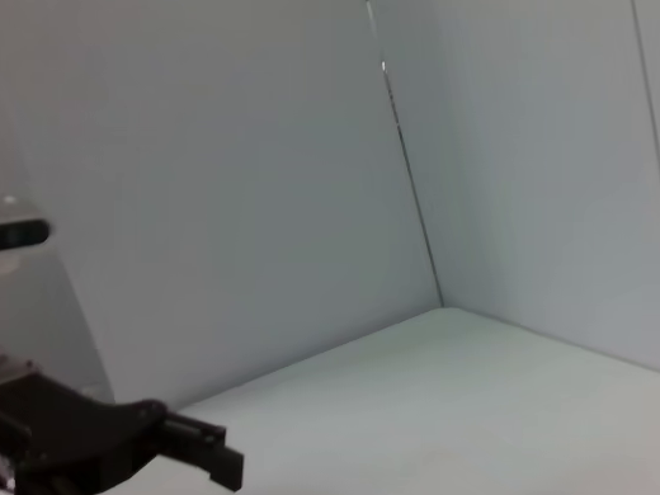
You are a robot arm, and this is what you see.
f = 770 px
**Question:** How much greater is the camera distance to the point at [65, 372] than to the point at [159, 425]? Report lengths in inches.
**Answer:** 27.9

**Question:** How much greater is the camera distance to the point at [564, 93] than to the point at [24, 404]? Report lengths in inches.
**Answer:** 7.3

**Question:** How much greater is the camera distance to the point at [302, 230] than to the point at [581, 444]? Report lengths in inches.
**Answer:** 13.2

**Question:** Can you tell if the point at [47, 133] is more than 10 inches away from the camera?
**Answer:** yep

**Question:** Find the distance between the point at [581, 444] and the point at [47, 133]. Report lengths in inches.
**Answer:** 22.5

